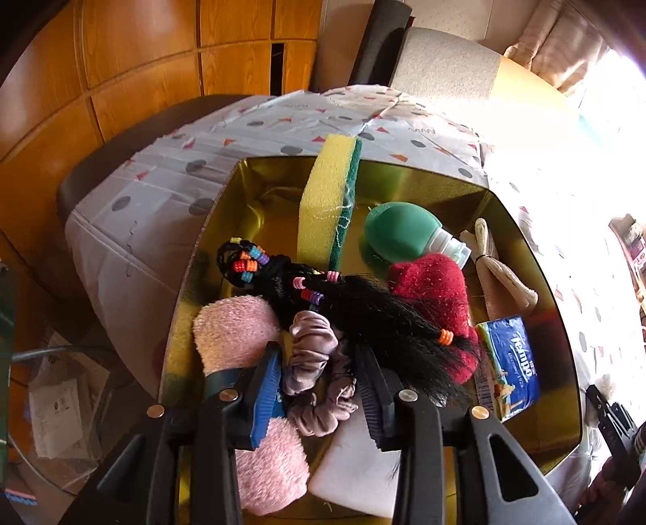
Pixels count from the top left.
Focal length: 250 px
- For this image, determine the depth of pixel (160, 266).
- approx. 19.3 centimeters
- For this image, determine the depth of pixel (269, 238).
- approx. 22.4 centimeters
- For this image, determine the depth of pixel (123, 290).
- approx. 17.9 centimeters
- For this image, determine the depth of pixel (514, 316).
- approx. 15.2 centimeters
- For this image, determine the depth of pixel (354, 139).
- approx. 18.1 centimeters
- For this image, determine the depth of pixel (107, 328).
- approx. 16.8 centimeters
